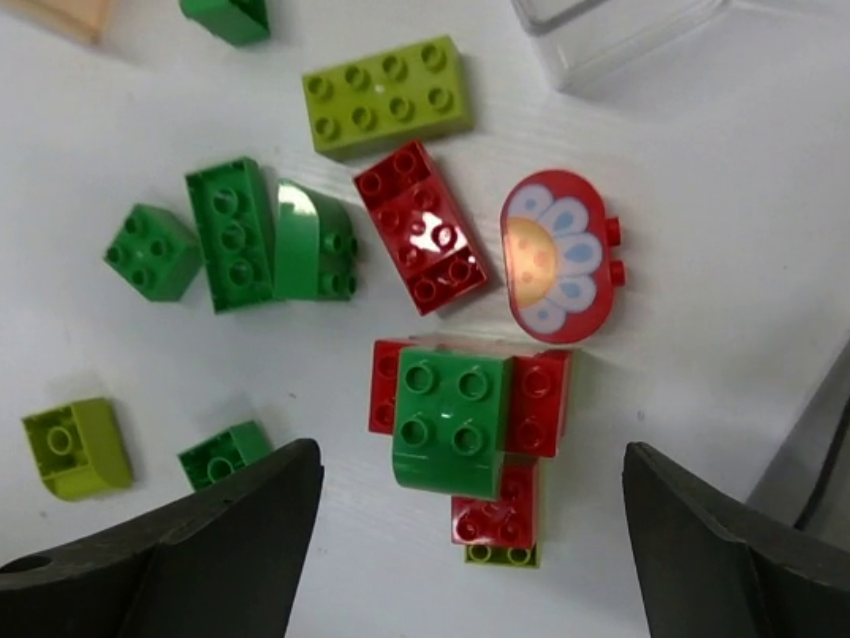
To get to the square green brick near column 76, row 444, must the yellow-green brick near column 379, row 102 move right or left in the picture?
A: left
B: right
Answer:
A
The square green brick near column 76, row 444 doesn't move. Which direction in the frame, up or down, does the yellow-green brick near column 379, row 102 have to travel to reach it?
A: down
B: up
Answer:
A
